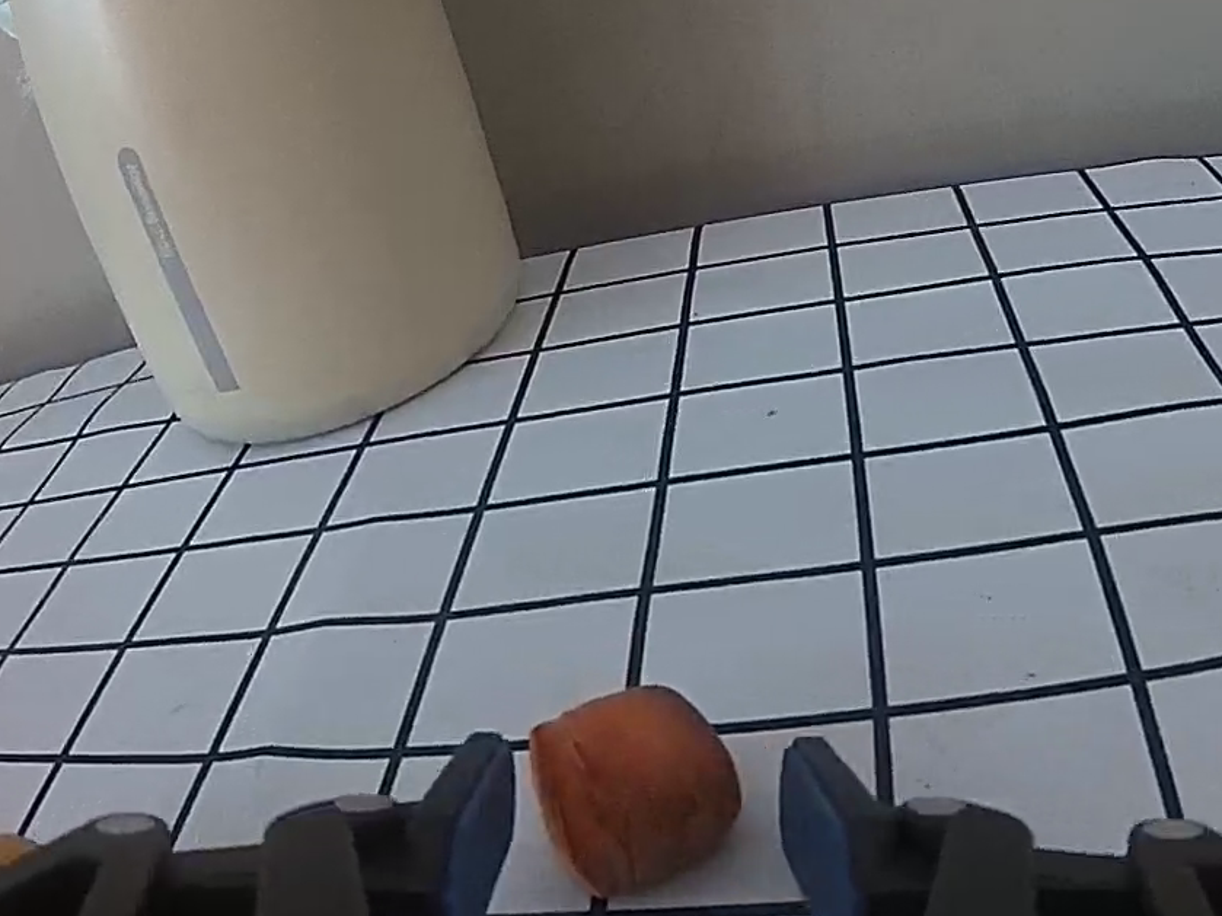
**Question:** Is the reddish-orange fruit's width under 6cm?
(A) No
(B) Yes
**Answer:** (B)

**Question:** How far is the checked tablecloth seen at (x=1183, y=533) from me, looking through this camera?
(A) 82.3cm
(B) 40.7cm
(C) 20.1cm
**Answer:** (C)

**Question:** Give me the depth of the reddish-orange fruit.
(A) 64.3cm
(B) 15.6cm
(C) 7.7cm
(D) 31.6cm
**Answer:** (B)

